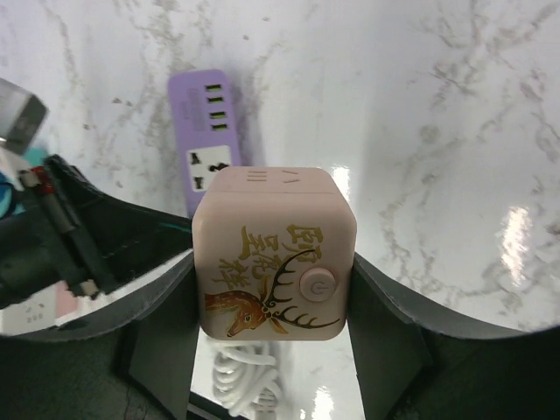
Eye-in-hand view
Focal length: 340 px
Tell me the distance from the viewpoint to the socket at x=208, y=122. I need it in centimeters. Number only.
27.4
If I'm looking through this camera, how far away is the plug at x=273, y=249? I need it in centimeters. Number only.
11.5
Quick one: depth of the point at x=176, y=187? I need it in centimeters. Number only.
34.5
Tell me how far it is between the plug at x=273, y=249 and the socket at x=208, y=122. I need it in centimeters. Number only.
18.8
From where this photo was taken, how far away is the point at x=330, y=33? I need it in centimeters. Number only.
25.4
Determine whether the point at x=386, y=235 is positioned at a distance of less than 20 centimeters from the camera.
No.
